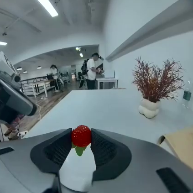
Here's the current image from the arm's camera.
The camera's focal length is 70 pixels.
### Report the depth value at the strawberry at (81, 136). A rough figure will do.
Estimated at 9 centimeters.

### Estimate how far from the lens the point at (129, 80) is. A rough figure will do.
About 132 centimeters.

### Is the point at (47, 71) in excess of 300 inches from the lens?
No

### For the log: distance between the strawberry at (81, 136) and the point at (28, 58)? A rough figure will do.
441 centimeters or so.

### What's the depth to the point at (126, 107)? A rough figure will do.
About 40 centimeters from the camera.

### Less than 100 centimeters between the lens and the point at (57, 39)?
No

